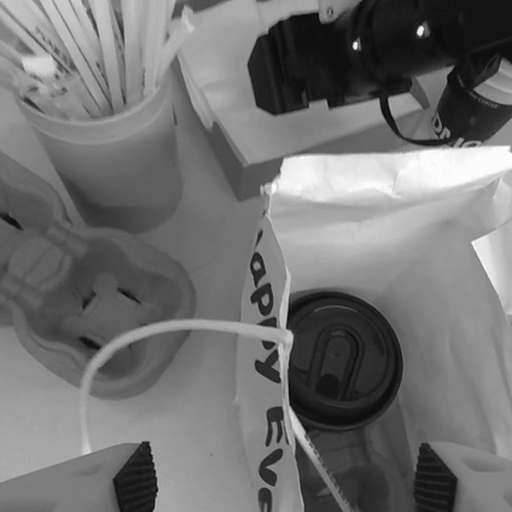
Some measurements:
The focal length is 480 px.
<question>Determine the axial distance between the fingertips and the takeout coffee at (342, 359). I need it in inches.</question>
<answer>7 inches.</answer>
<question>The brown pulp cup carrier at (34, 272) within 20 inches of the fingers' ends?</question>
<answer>Yes.</answer>
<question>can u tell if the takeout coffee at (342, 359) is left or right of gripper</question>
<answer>Right.</answer>
